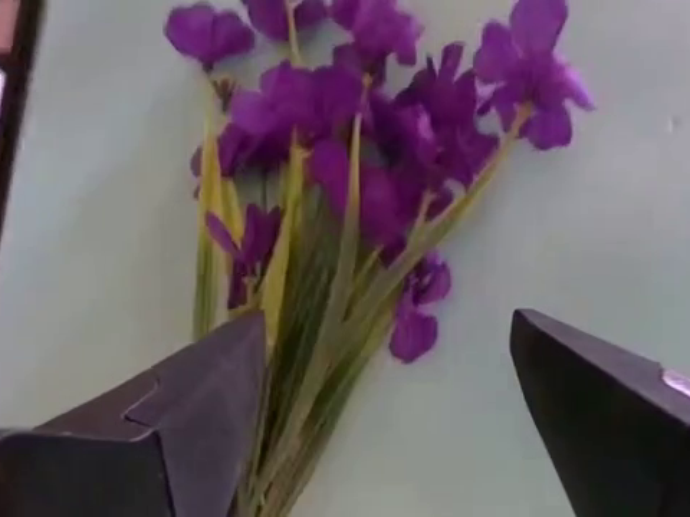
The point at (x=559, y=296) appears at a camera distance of 14 cm.
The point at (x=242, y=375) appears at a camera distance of 9 cm.
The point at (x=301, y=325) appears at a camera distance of 14 cm.
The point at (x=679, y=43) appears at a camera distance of 14 cm.
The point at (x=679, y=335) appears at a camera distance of 13 cm.
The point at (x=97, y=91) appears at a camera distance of 20 cm.
